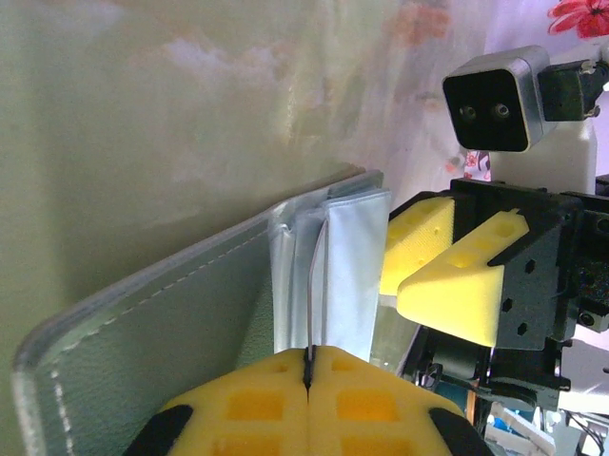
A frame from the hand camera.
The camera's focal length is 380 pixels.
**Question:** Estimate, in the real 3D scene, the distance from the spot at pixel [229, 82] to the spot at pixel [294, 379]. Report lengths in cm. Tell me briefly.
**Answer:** I get 6.4 cm.

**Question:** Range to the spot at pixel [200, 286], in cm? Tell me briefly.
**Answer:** Roughly 8.1 cm from the viewpoint.

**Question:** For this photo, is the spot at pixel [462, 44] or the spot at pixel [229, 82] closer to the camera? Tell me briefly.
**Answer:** That's the spot at pixel [229, 82].

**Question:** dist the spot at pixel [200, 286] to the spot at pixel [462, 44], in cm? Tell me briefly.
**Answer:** Roughly 37.3 cm in a straight line.

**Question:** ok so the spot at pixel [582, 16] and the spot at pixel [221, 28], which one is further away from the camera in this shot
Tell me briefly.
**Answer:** The spot at pixel [582, 16] is further away.

